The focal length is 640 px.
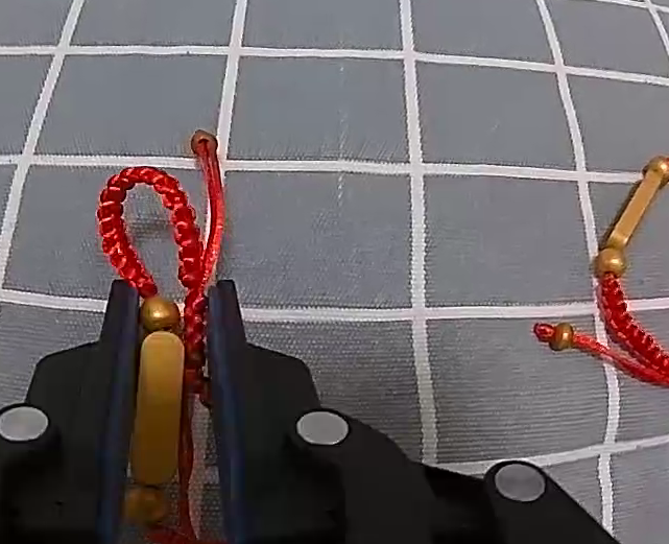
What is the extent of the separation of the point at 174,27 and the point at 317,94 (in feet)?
0.152

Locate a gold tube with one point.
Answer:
(160,405)

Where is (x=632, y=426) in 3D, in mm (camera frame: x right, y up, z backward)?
(77, -42, -149)

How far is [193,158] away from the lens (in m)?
0.154

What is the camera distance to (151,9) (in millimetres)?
171

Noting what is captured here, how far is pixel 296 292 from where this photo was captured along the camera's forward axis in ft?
0.484

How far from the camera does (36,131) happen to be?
15.0 cm

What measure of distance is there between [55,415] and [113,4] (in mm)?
138

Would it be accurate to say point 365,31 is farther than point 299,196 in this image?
Yes

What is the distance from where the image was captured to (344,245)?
0.153m

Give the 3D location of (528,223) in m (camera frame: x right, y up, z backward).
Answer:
(0.051, 0.011, -0.163)

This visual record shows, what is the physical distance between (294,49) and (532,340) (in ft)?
0.332

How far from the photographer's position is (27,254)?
0.454ft

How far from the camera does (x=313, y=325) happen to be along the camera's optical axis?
5.73 inches

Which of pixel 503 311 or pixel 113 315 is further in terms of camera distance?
pixel 503 311

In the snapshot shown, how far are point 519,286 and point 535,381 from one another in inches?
0.94

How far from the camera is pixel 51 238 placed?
0.141 m

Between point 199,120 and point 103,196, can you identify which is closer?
point 103,196
